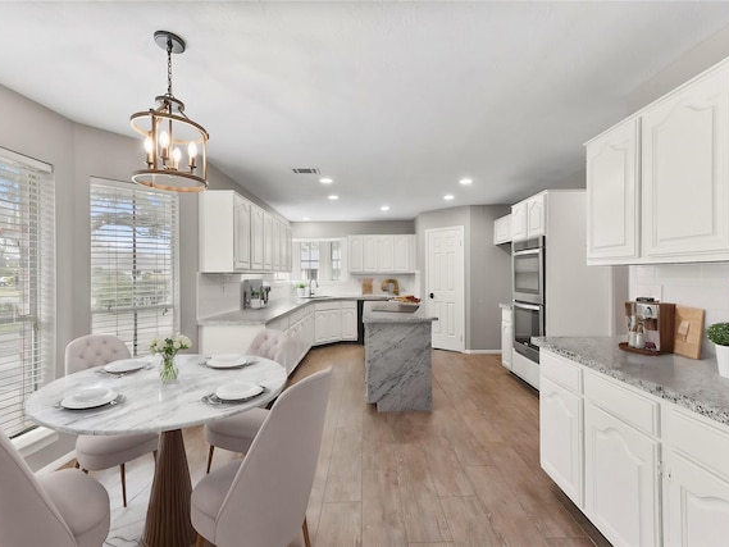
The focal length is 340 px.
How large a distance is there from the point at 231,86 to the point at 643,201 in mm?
2495

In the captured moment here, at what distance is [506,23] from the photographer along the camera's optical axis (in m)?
1.64

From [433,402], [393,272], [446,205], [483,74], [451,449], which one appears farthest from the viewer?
[393,272]

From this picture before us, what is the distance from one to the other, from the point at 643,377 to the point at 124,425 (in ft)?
6.87

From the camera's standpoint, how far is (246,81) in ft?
7.05

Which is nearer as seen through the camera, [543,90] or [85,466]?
[85,466]

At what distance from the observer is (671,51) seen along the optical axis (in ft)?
6.11

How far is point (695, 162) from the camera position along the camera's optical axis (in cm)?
149

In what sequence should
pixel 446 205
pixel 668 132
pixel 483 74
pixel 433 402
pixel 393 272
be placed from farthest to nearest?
pixel 393 272
pixel 446 205
pixel 433 402
pixel 483 74
pixel 668 132

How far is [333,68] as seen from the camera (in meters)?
2.01

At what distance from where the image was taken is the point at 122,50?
187 centimetres

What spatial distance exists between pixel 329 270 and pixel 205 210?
407 cm

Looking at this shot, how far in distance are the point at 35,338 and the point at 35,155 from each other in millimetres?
1263

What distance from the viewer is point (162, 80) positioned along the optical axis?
2137 mm

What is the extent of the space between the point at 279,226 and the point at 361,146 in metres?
2.52

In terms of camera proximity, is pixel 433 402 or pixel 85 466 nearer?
pixel 85 466

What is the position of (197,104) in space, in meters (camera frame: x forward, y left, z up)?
(2.45, 1.17, 1.19)

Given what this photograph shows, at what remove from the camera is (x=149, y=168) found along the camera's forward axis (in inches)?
66.6

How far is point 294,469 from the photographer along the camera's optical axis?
1321mm

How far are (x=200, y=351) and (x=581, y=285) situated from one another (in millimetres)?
4000

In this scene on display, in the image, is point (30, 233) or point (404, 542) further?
point (30, 233)

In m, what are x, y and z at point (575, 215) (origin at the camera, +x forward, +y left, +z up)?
(3.60, -2.25, 0.61)

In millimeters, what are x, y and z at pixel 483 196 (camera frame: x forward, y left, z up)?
(5279, -1851, 1191)
